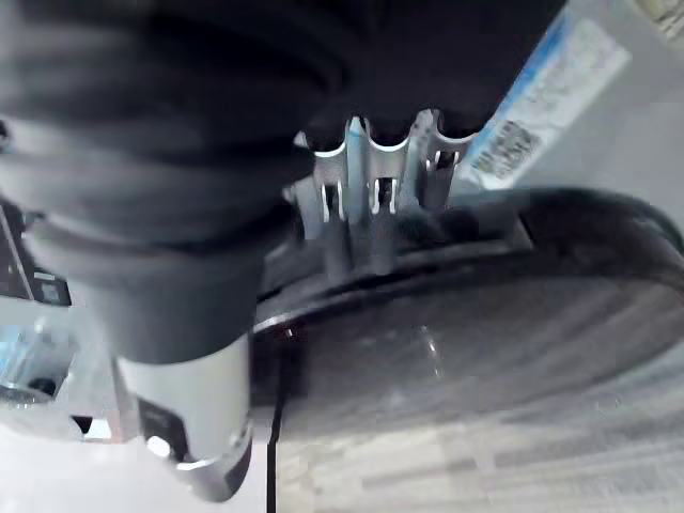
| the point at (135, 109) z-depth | 0.046 m |
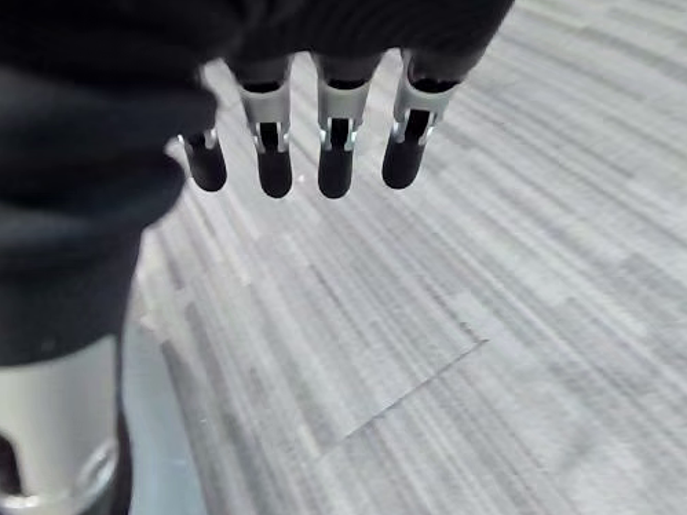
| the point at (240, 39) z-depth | 0.067 m |
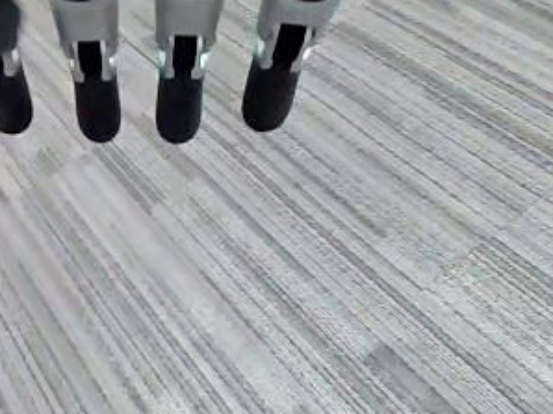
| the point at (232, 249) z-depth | 0.640 m |
